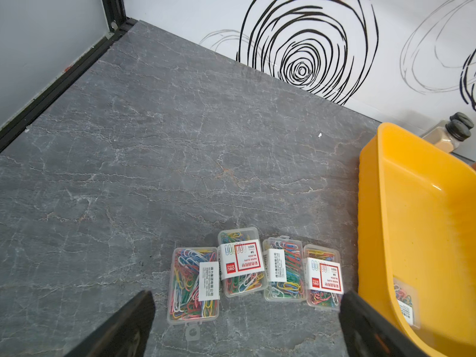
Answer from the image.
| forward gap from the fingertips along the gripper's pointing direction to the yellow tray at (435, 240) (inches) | 8.9 |
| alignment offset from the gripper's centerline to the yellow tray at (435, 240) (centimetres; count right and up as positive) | [+34.9, -17.1] |
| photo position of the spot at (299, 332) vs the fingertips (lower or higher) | lower |
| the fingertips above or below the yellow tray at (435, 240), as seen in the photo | below |
